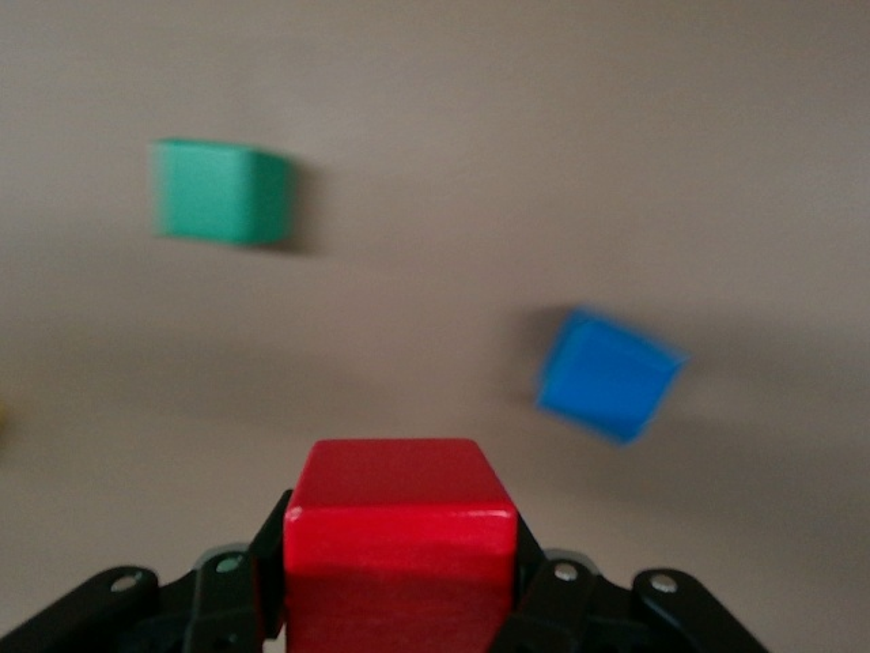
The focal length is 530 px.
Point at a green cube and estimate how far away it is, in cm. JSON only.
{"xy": [222, 191], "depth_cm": 26.7}
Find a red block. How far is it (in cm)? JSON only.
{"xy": [400, 527], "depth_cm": 12.4}
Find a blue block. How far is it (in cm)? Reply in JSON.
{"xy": [608, 374], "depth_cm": 25.1}
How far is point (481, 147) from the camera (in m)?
0.286
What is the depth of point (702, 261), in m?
0.280
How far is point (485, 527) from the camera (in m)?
0.126
